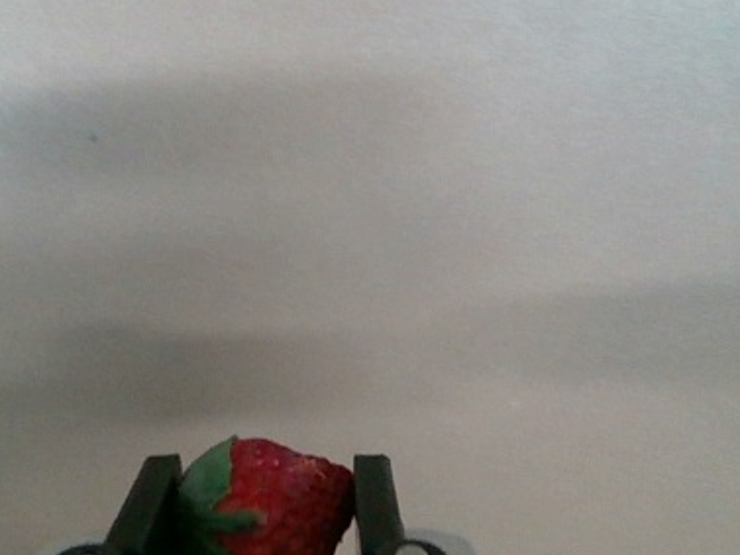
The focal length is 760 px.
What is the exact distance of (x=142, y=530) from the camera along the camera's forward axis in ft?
0.426

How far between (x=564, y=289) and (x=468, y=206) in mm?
43

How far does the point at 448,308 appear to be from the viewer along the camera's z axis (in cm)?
26.0

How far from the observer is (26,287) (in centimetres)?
25.7

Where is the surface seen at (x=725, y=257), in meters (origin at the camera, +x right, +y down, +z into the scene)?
(0.115, -0.007, 0.254)

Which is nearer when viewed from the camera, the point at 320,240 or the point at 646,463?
the point at 320,240

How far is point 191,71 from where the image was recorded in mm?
235

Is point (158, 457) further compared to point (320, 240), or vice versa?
point (320, 240)

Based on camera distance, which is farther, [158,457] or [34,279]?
[34,279]

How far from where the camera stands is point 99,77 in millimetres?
235

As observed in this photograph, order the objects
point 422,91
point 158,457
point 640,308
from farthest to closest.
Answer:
point 640,308 > point 422,91 > point 158,457

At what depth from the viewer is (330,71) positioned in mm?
234

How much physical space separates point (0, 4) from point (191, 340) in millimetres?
126

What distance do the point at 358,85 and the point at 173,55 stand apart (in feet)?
0.195

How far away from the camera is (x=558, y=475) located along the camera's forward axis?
28.0 cm

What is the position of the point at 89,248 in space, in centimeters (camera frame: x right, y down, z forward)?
(-9.6, -1.0, 25.2)

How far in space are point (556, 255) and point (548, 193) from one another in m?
0.022

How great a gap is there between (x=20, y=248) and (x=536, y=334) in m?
0.178

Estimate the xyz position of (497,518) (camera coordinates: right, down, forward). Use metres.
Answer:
(0.045, 0.087, 0.285)

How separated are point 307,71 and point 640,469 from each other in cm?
18.1

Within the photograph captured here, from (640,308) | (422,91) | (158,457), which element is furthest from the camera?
(640,308)

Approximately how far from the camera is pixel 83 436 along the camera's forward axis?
27.0 cm

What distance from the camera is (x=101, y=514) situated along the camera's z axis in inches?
10.96
